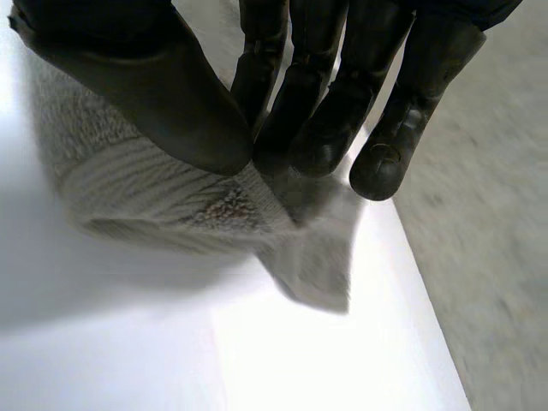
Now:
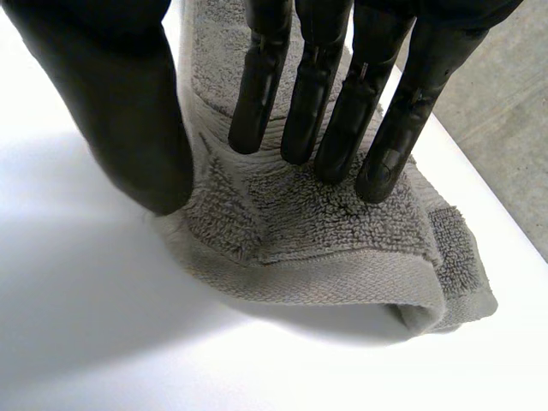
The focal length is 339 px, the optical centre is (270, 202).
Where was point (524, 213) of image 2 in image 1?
[402, 196]
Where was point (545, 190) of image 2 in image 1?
[422, 178]
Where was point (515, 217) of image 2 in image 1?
[395, 199]
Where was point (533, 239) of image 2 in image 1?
[403, 220]
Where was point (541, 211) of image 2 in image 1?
[415, 197]
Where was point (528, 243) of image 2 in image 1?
[398, 223]
